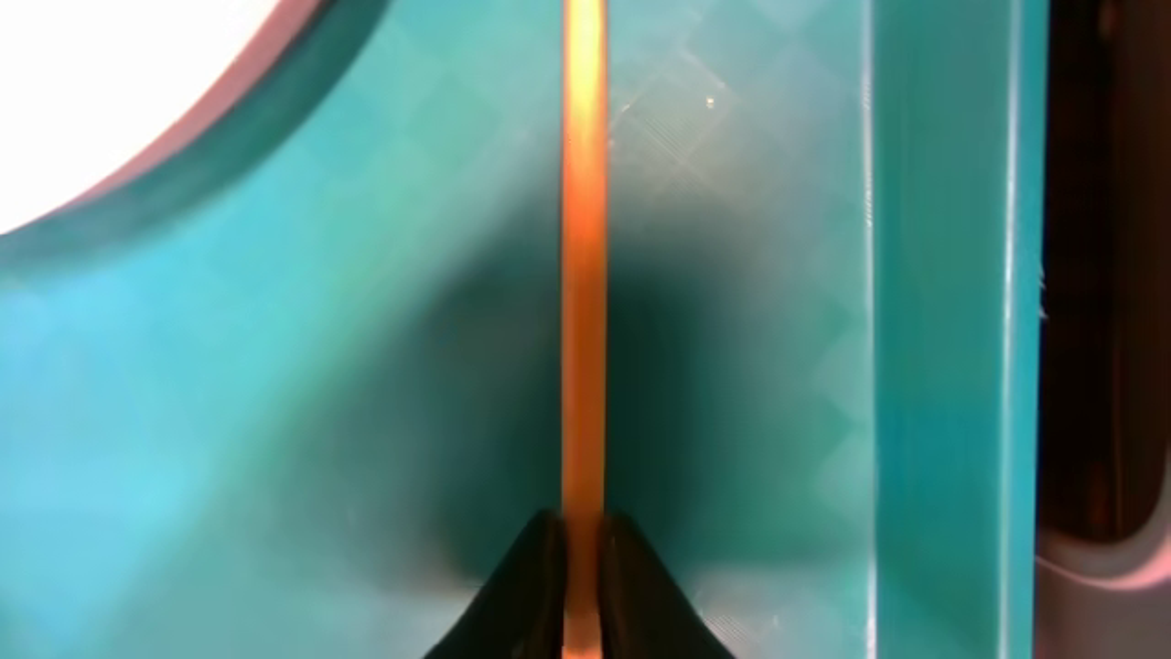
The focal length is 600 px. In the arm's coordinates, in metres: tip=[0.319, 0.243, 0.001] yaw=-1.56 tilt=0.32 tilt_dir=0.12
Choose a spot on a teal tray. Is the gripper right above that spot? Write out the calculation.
Teal tray: at (279, 319)
Where the gripper would land: (579, 544)
Error right in the image ≈ -0.052 m
Error up in the image ≈ 0.036 m
Image right, in the arm's axes = (cos(yaw), sin(yaw)) = (cos(-1.56), sin(-1.56)) = (0.011, -1.000)
Image up, in the arm's axes = (-sin(yaw), cos(yaw)) = (1.000, 0.011)
Move = error right * image right + error up * image up = -0.052 * (0.011, -1.000) + 0.036 * (1.000, 0.011) = (0.035, 0.052) m
Goal = tip + move = (0.319, 0.243) + (0.035, 0.052) = (0.354, 0.295) m
Length of the move = sqrt(0.035^2 + 0.052^2) = 0.063 m
Lined up (within 0.02 m)? 0.063 >= 0.02, so no
